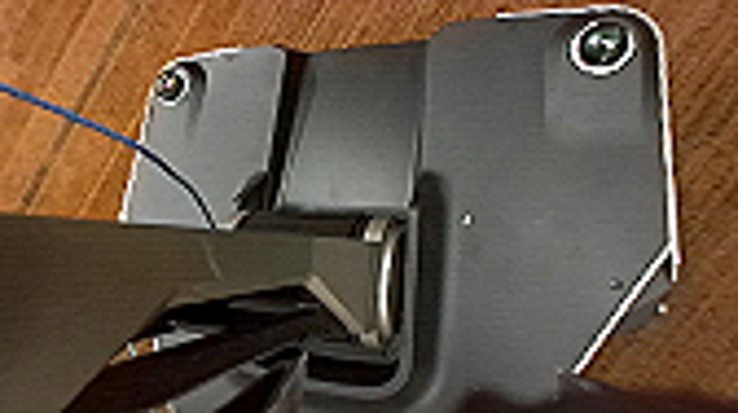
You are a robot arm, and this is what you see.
3D dist the spot at [85, 353] to the spot at [221, 72]: 49.5 cm
foreground pick, the spot at [318, 283] vs the spot at [221, 72]: The spot at [318, 283]
the spot at [318, 199] depth: 48.6 cm
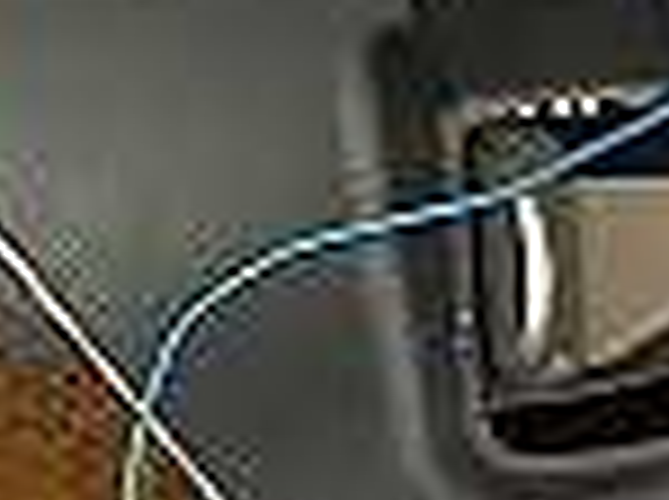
3D dist the spot at [530, 370] to the spot at [584, 263]: 6.0 cm
foreground pick, the spot at [530, 370] vs the spot at [325, 218]: The spot at [530, 370]
the spot at [84, 129] depth: 39.6 cm
